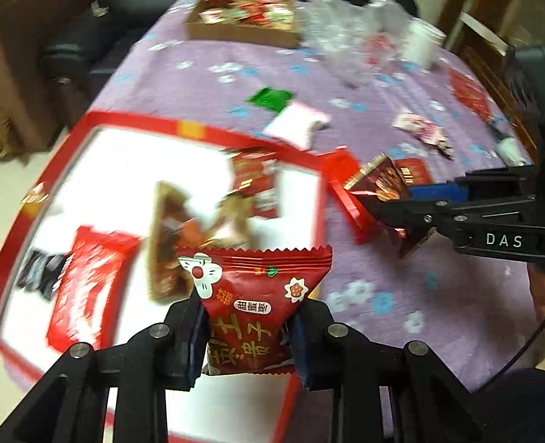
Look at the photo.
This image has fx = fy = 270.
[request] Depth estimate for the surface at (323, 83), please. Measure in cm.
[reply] Approximately 37.6 cm.
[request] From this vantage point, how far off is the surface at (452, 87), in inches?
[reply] I'd estimate 19.0 in.
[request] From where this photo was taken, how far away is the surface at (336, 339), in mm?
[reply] Close to 75 mm.
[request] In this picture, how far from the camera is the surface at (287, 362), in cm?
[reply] Maybe 9.3 cm.
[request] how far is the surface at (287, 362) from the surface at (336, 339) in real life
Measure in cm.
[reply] I get 2.9 cm.
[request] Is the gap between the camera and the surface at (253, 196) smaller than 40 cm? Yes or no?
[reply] yes
